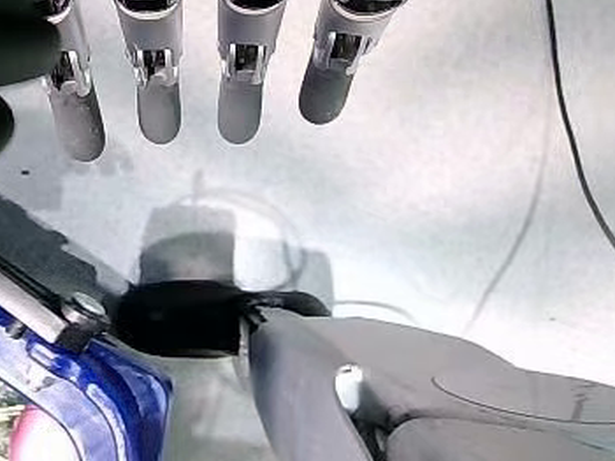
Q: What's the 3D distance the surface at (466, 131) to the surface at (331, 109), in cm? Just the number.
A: 42.4
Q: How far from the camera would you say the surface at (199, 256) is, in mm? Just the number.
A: 532
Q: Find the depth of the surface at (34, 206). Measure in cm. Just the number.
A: 49.2
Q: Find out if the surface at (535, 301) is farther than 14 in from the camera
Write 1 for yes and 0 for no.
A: 1
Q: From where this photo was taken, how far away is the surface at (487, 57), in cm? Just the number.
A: 59.7
